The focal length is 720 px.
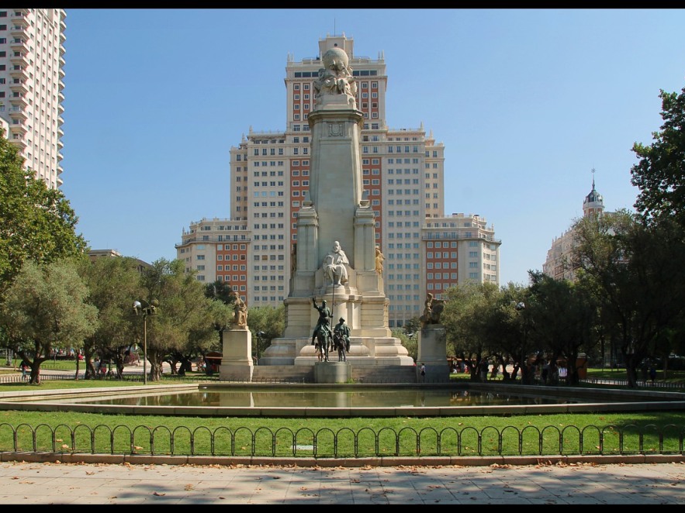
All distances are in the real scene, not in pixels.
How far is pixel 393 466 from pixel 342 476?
4.29ft

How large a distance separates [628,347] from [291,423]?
89.0 feet

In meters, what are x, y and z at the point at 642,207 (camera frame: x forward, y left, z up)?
(37.90, -15.65, 2.57)

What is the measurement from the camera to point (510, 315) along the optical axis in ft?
147

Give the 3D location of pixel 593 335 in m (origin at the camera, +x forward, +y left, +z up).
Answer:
(44.36, -15.34, -4.85)

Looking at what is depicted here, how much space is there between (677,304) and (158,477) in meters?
30.4

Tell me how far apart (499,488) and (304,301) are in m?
33.2

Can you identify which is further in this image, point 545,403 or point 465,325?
point 465,325

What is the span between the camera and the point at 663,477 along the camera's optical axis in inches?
475

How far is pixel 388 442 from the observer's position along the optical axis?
48.8 ft

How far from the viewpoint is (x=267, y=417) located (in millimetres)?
18698

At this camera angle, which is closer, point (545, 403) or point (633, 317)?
point (545, 403)

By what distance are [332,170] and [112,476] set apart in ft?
117

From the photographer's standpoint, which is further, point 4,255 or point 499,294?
point 499,294

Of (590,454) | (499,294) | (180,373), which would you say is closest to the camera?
(590,454)

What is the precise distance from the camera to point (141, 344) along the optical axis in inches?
1960

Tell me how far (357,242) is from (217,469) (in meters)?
32.9

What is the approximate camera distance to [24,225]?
46.0 metres

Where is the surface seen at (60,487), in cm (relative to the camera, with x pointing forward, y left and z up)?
(1108, 433, -356)

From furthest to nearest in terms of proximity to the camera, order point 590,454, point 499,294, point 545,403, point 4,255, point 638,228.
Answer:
point 499,294, point 4,255, point 638,228, point 545,403, point 590,454

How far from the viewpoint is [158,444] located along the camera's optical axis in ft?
48.9

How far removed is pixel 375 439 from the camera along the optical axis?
15032 millimetres

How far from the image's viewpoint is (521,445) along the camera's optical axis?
548 inches
